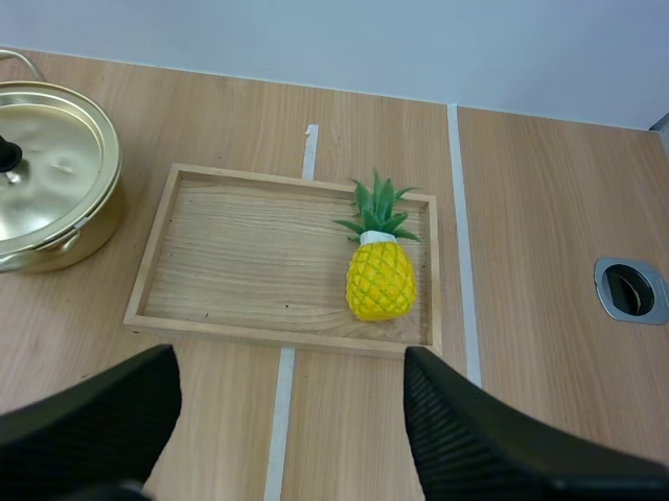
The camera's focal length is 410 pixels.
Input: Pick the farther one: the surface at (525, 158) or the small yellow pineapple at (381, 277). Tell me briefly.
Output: Probably the surface at (525, 158).
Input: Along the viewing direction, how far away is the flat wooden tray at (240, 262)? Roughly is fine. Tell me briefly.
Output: Around 368mm.
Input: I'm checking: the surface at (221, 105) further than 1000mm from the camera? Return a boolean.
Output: false
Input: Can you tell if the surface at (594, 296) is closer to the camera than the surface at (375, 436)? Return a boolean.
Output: false
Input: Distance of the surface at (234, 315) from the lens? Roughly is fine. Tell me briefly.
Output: 347mm.
